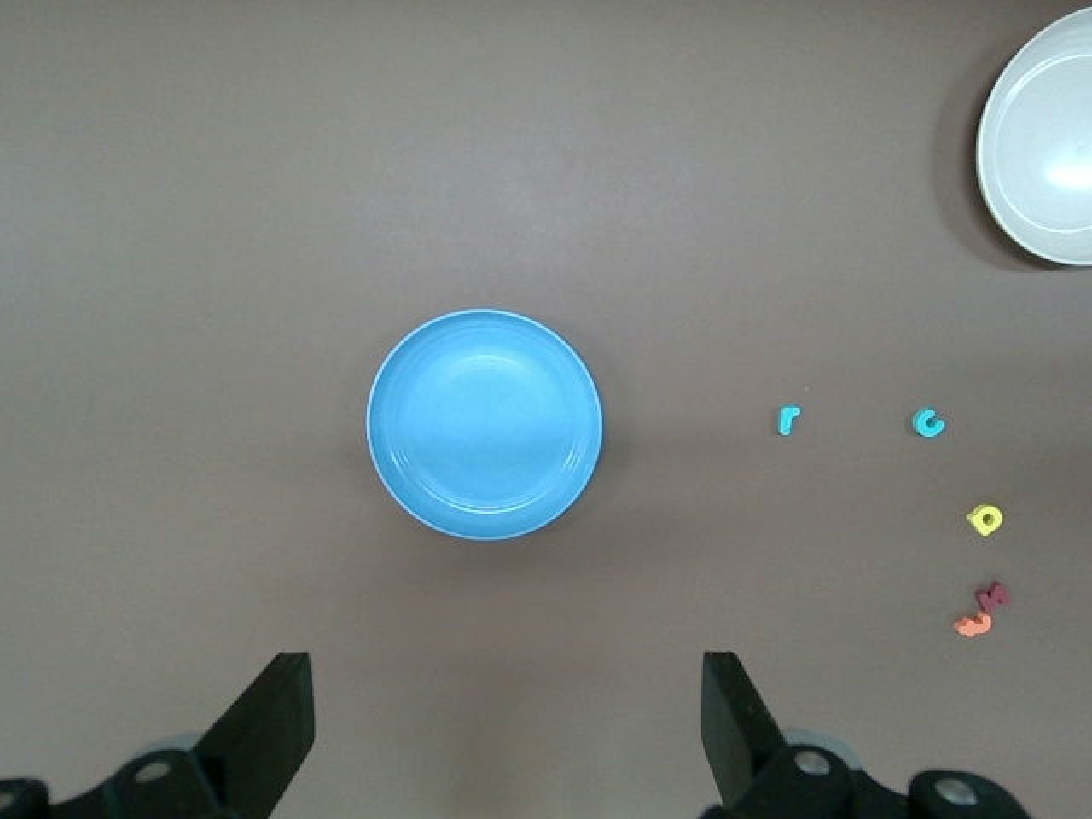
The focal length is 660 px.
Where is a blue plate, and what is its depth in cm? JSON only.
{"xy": [483, 422], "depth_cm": 57.2}
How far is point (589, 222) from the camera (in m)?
0.553
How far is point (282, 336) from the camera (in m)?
0.564
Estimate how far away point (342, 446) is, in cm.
58.1
